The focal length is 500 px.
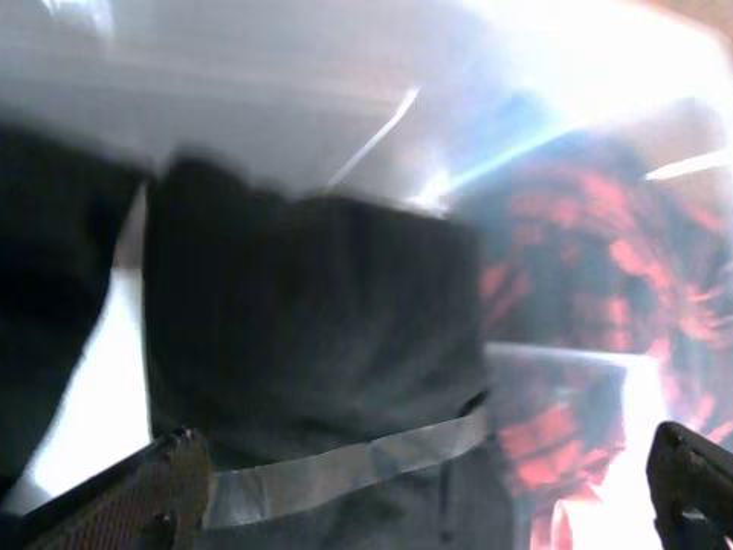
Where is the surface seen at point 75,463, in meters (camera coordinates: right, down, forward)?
(-0.086, 0.056, 0.156)

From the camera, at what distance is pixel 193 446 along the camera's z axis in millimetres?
95

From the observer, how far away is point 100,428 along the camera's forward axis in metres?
0.16

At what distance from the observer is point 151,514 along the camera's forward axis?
0.08m

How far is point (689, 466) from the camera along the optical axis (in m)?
0.07

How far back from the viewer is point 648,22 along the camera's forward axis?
14.85 inches

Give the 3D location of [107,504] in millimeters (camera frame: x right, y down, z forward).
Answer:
(-35, 31, 71)

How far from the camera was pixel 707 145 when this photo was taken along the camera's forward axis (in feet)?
1.33

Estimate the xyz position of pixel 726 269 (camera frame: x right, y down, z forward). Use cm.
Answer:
(25.9, -0.4, 33.0)

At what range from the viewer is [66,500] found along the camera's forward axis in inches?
2.73

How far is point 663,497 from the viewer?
8.4 centimetres

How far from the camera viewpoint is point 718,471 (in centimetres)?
6.8
